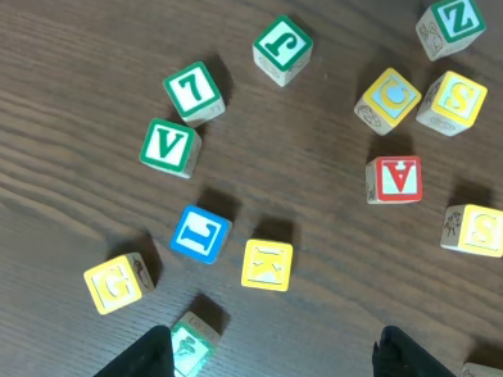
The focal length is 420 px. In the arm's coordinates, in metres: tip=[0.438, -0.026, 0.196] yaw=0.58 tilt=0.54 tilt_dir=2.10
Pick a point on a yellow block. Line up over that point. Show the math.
Yellow block: at (270, 254)
Going straight down, the gripper lands at: (261, 279)
Offset right in the image ≈ 0.005 m
Offset up in the image ≈ 0.016 m
Image right, in the arm's axes = (cos(yaw), sin(yaw)) = (cos(0.58), sin(0.58)) = (0.836, 0.548)
Image up, in the arm's axes = (-sin(yaw), cos(yaw)) = (-0.548, 0.836)
Move = offset right * image right + offset up * image up = 0.005 * (0.836, 0.548) + 0.016 * (-0.548, 0.836) = (-0.005, 0.016) m
New position = tip + move = (0.438, -0.026) + (-0.005, 0.016) = (0.433, -0.010) m
Length of the move = sqrt((-0.005)^2 + 0.016^2) = 0.017 m
Lined up before the move (within 0.02 m)? 0.017 < 0.02, so yes
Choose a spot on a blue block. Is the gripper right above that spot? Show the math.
Blue block: at (200, 234)
Going straight down, the gripper lands at: (261, 279)
Offset right in the image ≈ -0.040 m
Offset up in the image ≈ 0.029 m
Image right, in the arm's axes = (cos(yaw), sin(yaw)) = (cos(0.58), sin(0.58)) = (0.836, 0.548)
Image up, in the arm's axes = (-sin(yaw), cos(yaw)) = (-0.548, 0.836)
Move = offset right * image right + offset up * image up = -0.040 * (0.836, 0.548) + 0.029 * (-0.548, 0.836) = (-0.049, 0.002) m
New position = tip + move = (0.438, -0.026) + (-0.049, 0.002) = (0.389, -0.024) m
Length of the move = sqrt((-0.049)^2 + 0.002^2) = 0.049 m
Lined up (within 0.02 m)? 0.049 >= 0.02, so no
